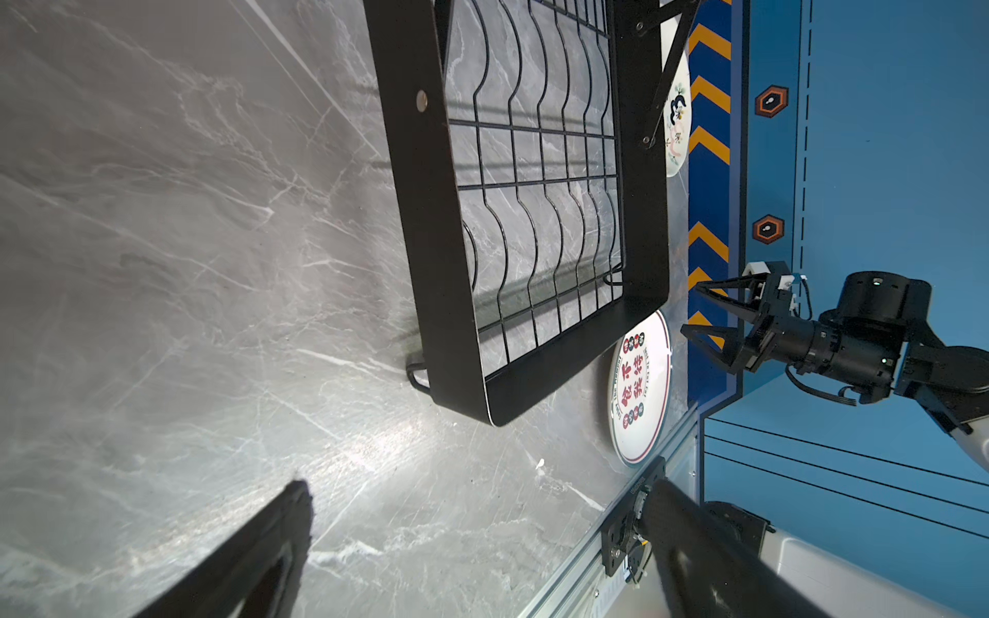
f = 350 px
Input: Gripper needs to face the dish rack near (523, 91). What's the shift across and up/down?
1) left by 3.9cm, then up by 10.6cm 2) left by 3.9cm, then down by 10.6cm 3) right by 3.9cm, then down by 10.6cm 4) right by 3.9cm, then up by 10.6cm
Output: 4)
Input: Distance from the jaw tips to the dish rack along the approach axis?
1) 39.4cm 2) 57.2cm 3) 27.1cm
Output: 3)
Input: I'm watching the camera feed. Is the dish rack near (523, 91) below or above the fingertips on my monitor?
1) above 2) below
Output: 1)
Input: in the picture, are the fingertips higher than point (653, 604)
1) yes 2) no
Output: 1)
